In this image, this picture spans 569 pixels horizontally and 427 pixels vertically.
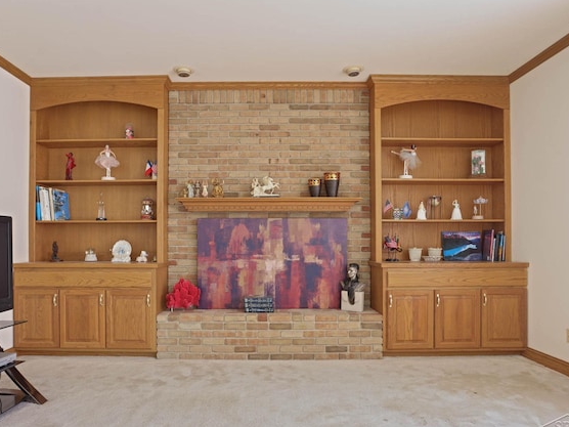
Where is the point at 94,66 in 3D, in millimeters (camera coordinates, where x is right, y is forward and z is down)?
(-1728, 3841, -1341)

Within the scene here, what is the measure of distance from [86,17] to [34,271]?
7.50 ft

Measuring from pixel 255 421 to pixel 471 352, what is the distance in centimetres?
237

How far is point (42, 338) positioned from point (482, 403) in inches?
144

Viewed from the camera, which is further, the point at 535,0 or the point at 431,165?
the point at 431,165

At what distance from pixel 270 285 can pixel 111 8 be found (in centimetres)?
273

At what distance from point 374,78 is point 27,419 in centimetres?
386

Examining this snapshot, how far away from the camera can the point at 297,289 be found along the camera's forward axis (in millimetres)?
4251

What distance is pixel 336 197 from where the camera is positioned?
164 inches

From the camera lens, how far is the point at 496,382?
3257 millimetres

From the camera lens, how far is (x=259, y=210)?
4194 millimetres

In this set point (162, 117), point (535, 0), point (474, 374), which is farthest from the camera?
point (162, 117)

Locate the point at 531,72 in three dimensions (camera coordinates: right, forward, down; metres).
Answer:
(2.21, 3.89, -1.27)

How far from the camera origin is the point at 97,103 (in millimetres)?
4431

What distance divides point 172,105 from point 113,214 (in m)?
1.28

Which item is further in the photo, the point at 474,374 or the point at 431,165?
the point at 431,165

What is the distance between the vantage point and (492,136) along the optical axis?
4.44 metres

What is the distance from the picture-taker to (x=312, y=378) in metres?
3.33

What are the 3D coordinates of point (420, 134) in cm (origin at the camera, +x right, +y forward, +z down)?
(142, 450, -82)

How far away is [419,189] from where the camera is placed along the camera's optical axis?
176 inches

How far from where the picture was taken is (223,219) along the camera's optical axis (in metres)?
4.29

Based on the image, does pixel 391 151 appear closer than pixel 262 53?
No

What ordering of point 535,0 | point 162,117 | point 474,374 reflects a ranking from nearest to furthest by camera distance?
1. point 535,0
2. point 474,374
3. point 162,117
